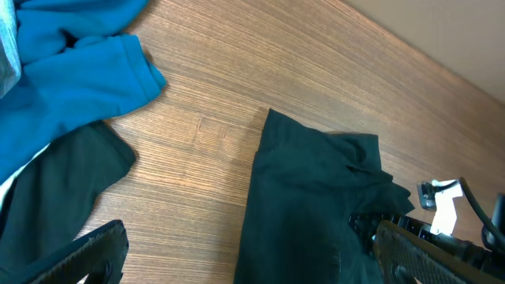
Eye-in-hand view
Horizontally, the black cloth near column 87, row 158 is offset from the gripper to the left.
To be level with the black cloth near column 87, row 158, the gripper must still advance seven inches.
